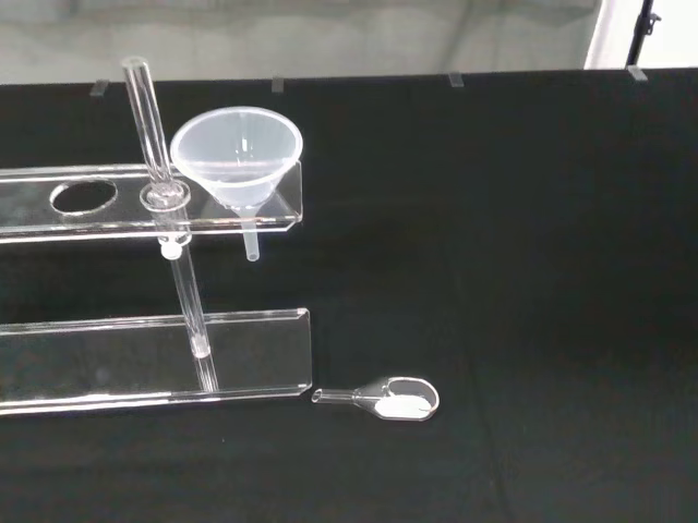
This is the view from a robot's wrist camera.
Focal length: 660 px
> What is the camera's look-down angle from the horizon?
42°.
